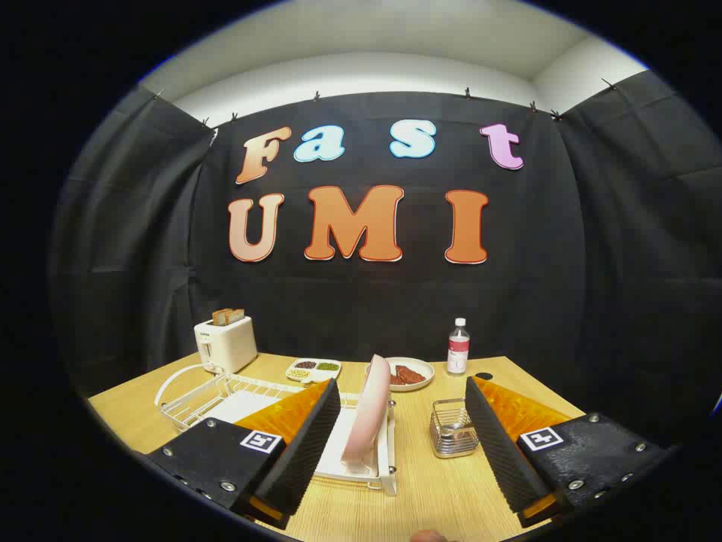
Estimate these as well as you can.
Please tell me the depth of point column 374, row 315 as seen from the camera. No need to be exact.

84 cm.

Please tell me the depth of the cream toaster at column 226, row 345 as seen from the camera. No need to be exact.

59 cm.

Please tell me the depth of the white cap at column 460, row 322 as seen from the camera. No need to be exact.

62 cm.

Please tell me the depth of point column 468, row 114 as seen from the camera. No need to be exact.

81 cm.

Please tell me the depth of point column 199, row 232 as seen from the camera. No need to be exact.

99 cm.

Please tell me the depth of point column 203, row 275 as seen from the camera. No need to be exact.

97 cm.

